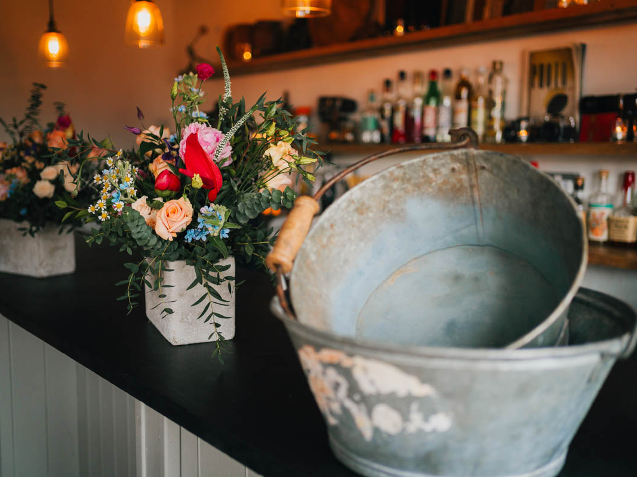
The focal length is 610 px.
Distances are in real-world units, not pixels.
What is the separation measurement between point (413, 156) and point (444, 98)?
1.00ft

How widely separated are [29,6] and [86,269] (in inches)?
111

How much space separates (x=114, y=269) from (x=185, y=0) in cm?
304

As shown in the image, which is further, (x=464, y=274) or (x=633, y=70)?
(x=633, y=70)

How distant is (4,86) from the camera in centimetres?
380

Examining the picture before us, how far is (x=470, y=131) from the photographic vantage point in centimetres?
67

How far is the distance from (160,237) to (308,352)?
21.8 inches

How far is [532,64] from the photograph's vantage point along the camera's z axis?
2.40 m

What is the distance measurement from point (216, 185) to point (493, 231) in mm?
438

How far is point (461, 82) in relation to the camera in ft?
8.54

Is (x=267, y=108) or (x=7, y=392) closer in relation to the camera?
(x=267, y=108)

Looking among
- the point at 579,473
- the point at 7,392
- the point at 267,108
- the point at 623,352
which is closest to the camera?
the point at 623,352

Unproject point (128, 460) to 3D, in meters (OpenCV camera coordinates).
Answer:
(-0.39, 0.46, 1.26)

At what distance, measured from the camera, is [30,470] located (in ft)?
5.43

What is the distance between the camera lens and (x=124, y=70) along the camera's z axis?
4263mm

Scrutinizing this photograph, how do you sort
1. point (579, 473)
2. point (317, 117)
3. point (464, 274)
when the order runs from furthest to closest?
point (317, 117) > point (464, 274) > point (579, 473)

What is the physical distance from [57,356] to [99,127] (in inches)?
118

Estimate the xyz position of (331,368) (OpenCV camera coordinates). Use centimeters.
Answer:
(1, 11, 52)

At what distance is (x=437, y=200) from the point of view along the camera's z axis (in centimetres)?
73

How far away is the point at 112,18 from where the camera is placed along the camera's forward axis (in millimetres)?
4146

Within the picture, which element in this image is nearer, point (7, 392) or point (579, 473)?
point (579, 473)

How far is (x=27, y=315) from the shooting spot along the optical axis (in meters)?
1.26

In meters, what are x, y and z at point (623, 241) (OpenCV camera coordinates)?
(1.07, 0.01, 2.11)
